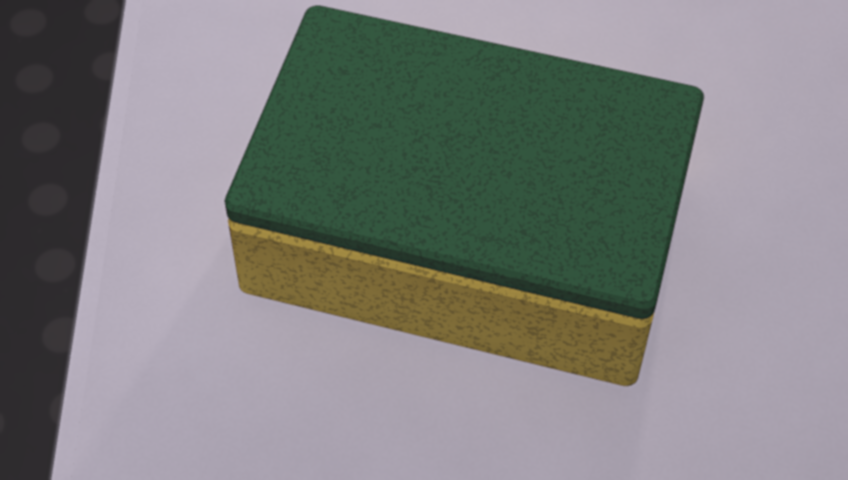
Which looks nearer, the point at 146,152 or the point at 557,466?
the point at 557,466

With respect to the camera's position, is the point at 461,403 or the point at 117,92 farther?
the point at 117,92

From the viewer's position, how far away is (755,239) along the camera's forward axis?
0.348 metres

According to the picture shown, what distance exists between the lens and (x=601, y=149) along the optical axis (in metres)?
0.319

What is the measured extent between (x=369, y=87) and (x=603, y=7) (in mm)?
85

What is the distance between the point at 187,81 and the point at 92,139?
624 mm

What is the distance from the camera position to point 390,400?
32.5 cm

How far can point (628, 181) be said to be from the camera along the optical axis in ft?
1.033

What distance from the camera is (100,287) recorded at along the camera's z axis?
340 millimetres

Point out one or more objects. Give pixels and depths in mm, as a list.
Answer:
- sponge [465,192]: 313 mm

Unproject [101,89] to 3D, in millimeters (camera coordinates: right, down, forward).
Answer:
(-206, -96, 1000)

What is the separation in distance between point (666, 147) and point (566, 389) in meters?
0.054

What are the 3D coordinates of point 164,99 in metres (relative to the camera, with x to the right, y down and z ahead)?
(-0.061, -0.033, 0.370)

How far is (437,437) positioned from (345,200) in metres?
0.052

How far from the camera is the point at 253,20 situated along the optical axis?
38.4 centimetres

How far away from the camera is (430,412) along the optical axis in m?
0.324

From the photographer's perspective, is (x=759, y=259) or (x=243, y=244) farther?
(x=759, y=259)

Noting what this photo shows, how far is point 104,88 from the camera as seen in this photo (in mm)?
1001
